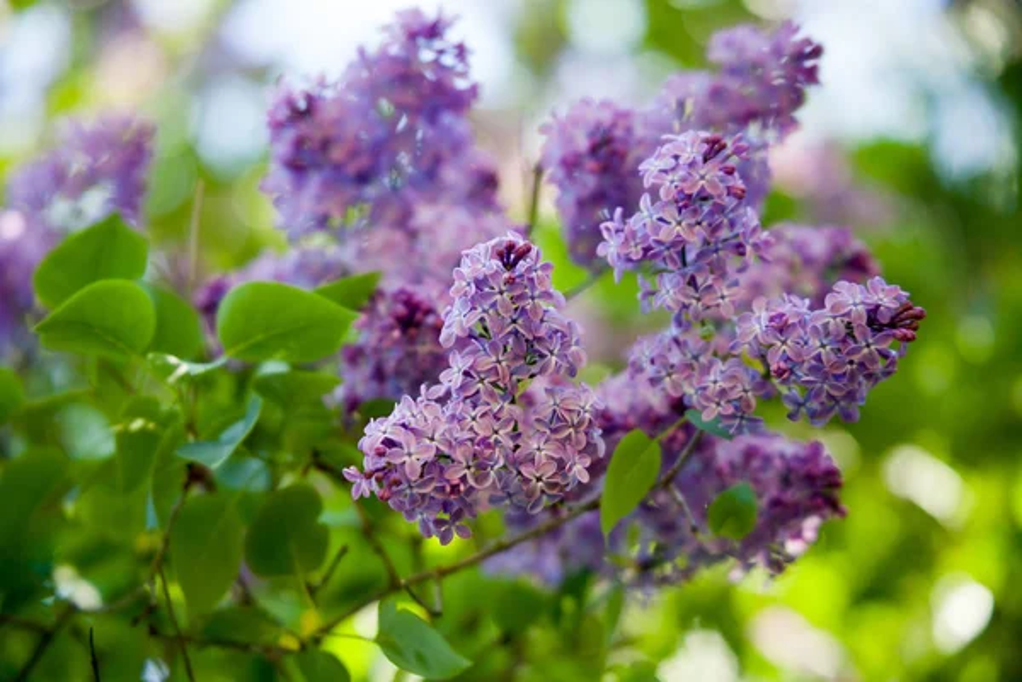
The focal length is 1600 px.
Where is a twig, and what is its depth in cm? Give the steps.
Pixel: (496, 544)
Edge pixels: (312, 636), (700, 432)
Size in the image = √((700 − 312)² + (636 − 432)²) = 438 px
Actual size ≈ 19.8 cm
Distance = focal length × actual size ÷ size in the image = 1600 × 19.8 ÷ 438 = 72.3 cm
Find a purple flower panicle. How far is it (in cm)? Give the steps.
Pixel: (488, 404)
Edge pixels: (433, 534), (549, 265)
Size in the image = √((549 − 433)² + (534 − 265)²) = 293 px
Actual size ≈ 11.4 cm
Distance = focal length × actual size ÷ size in the image = 1600 × 11.4 ÷ 293 = 62.3 cm
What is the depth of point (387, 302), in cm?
75.6
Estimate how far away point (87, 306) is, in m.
0.70
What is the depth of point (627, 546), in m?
0.81
